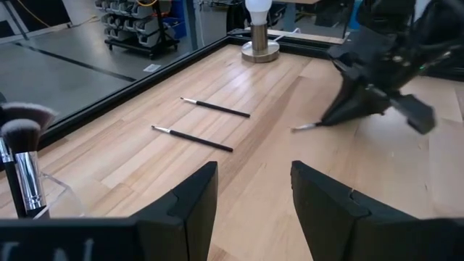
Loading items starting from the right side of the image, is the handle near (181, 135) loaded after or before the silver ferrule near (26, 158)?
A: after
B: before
B
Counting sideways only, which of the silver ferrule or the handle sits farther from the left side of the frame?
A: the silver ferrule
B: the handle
B
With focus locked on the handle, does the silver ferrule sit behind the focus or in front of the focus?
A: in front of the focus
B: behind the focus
A
